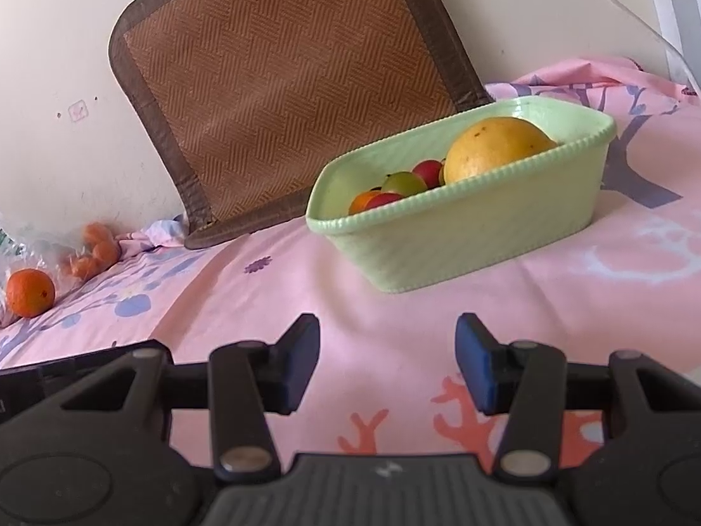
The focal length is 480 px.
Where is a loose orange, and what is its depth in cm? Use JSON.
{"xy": [30, 291], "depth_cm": 45.4}
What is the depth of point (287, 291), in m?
0.300
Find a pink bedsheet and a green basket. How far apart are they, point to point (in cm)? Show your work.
Pink bedsheet: at (681, 249), depth ~ 19.0 cm
Green basket: at (459, 237), depth ~ 23.0 cm
Gap in the image plane ~ 10.2 cm
Depth gap = 23.0 - 19.0 = 4.0 cm
Distance = sqrt(gap in the image plane**2 + depth gap**2) = sqrt(10.2**2 + 4.0**2) = 11.0 cm
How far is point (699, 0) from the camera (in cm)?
37.4
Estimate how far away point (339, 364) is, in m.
0.208
